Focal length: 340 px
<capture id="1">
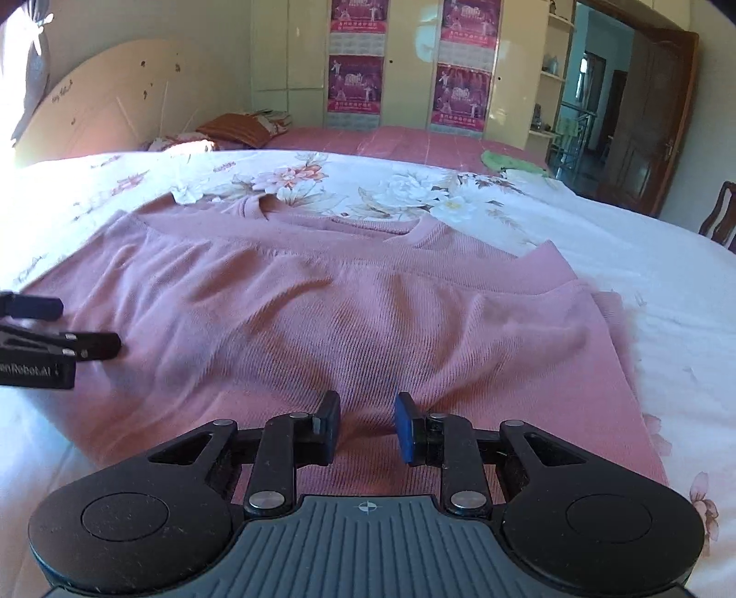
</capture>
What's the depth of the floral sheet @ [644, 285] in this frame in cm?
27.6 centimeters
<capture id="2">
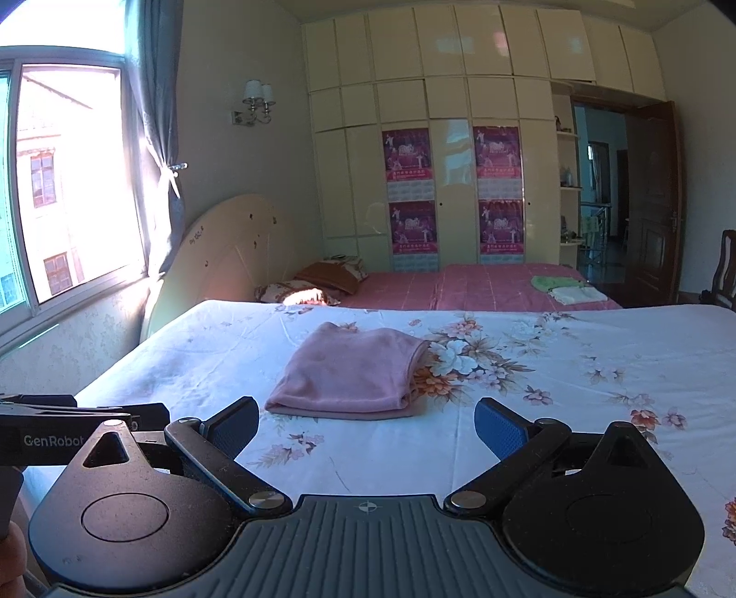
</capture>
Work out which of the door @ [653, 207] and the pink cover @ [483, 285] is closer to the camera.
the pink cover
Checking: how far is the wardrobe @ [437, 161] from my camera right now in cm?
261.4 centimeters
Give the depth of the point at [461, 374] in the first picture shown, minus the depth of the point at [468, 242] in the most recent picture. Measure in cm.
-263.0 centimeters
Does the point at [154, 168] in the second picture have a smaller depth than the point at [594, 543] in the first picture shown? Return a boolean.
false
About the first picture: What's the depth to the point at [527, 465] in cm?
6.4 centimeters
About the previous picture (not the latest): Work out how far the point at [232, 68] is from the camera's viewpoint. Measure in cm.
175.4 centimeters
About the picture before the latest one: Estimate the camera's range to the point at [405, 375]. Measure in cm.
17.4 centimeters
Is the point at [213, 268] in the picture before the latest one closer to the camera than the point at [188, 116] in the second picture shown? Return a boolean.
true
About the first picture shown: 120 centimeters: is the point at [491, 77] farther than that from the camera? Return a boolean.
true
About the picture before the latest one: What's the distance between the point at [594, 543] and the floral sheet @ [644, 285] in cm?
35.7 centimeters
